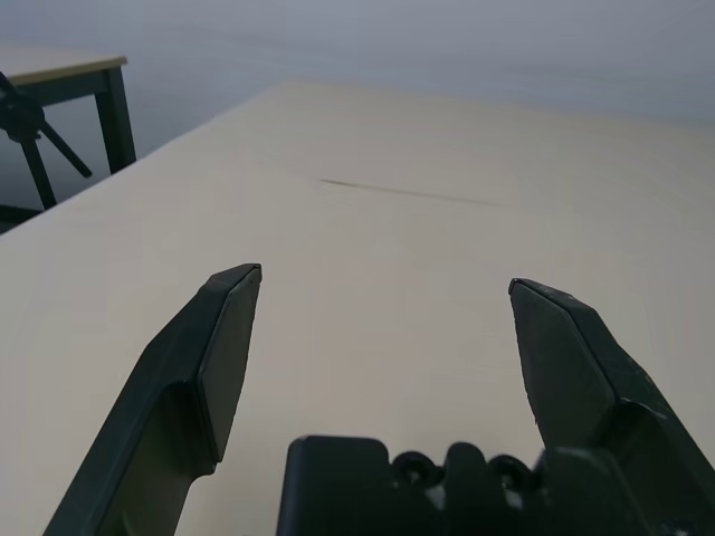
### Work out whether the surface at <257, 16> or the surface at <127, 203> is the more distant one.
the surface at <257, 16>

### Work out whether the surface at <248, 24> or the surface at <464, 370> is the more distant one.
the surface at <248, 24>

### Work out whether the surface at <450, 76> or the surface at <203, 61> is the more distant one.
the surface at <203, 61>

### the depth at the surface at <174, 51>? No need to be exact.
1203 mm

